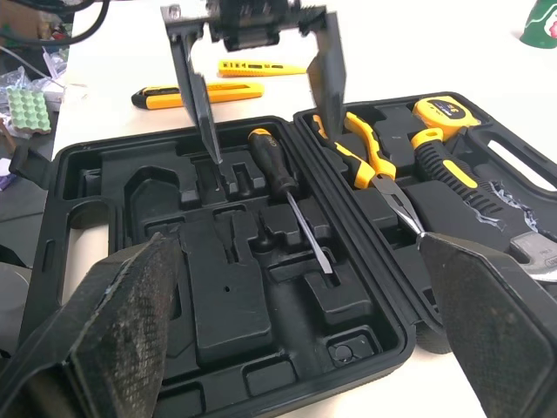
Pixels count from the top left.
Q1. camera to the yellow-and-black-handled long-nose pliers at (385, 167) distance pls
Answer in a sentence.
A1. The z-distance from the camera to the yellow-and-black-handled long-nose pliers at (385, 167) is 27.2 cm.

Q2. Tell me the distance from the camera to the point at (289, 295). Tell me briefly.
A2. The scene depth at the point at (289, 295) is 20.6 cm.

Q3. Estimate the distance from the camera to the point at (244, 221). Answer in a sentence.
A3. The camera is separated from the point at (244, 221) by 23.6 cm.

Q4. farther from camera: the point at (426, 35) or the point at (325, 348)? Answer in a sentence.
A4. As for the point at (426, 35) and the point at (325, 348), the farther away is the point at (426, 35).

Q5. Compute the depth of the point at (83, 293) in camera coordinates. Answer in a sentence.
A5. The point at (83, 293) appears at a camera distance of 6.3 cm.

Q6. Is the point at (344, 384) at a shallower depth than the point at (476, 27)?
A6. yep

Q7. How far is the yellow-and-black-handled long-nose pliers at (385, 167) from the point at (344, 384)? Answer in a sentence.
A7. The estimated distance from the point at (344, 384) to the yellow-and-black-handled long-nose pliers at (385, 167) is 16.9 cm.

